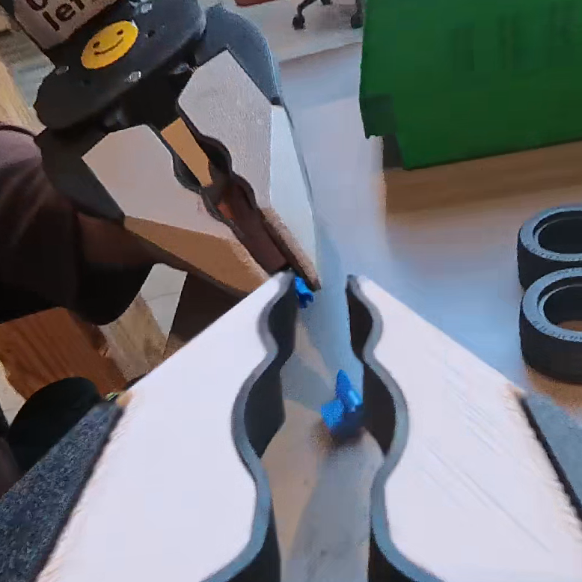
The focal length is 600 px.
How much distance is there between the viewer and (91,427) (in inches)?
3.56

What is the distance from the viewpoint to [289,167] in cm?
18.3

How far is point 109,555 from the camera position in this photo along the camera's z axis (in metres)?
0.07

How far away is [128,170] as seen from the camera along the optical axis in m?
0.21

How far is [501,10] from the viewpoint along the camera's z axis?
0.30 m
